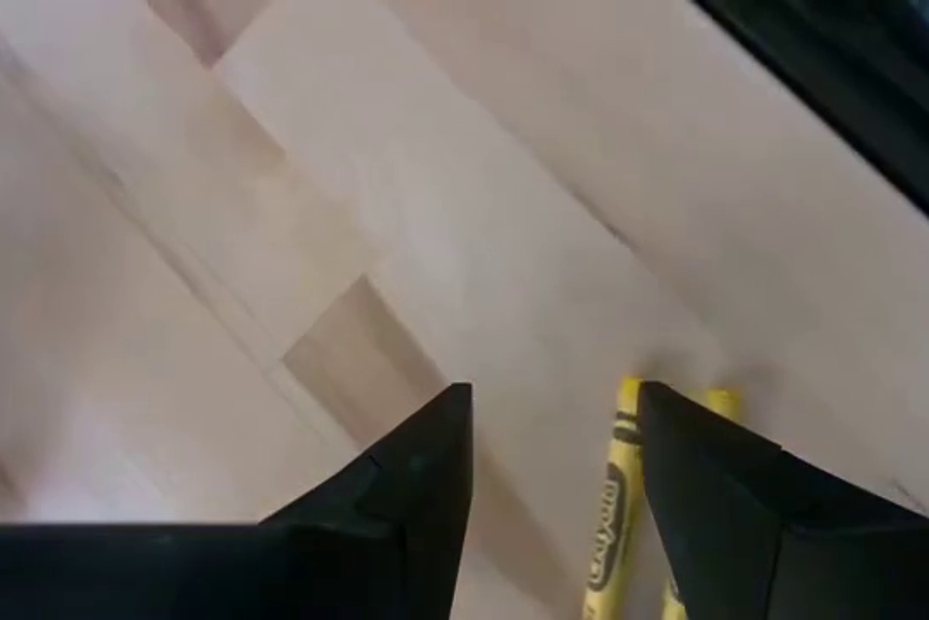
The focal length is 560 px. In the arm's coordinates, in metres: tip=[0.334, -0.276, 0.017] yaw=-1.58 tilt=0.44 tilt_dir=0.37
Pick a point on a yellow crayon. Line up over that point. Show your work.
Yellow crayon: at (611, 515)
Where the gripper would land: (570, 400)
Error right in the image ≈ 0.009 m
Error up in the image ≈ -0.025 m
Image right, in the arm's axes = (cos(yaw), sin(yaw)) = (cos(-1.58), sin(-1.58)) = (-0.009, -1.000)
Image up, in the arm's axes = (-sin(yaw), cos(yaw)) = (1.000, -0.009)
Move = error right * image right + error up * image up = 0.009 * (-0.009, -1.000) + (-0.025) * (1.000, -0.009) = (-0.025, -0.009) m
Goal = tip + move = (0.334, -0.276) + (-0.025, -0.009) = (0.309, -0.285) m
Length of the move = sqrt((-0.025)^2 + (-0.009)^2) = 0.027 m
Lined up already (within 0.02 m)? 0.027 >= 0.02, so no
